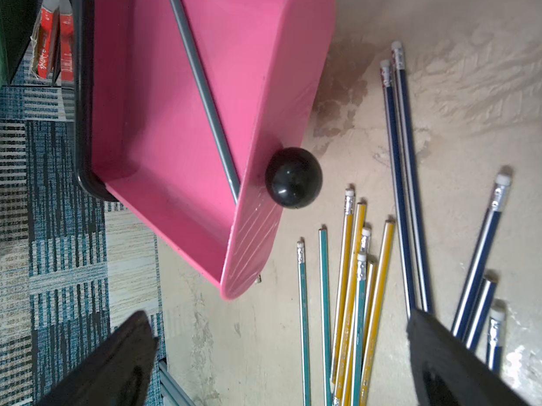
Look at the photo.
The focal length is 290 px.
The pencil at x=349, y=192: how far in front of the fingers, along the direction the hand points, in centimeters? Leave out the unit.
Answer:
15.2
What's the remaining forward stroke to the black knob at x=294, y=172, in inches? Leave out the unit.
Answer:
2.7
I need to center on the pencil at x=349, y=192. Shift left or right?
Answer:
right
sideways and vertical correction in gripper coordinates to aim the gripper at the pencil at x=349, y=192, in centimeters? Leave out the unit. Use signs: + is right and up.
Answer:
5.8, -4.5
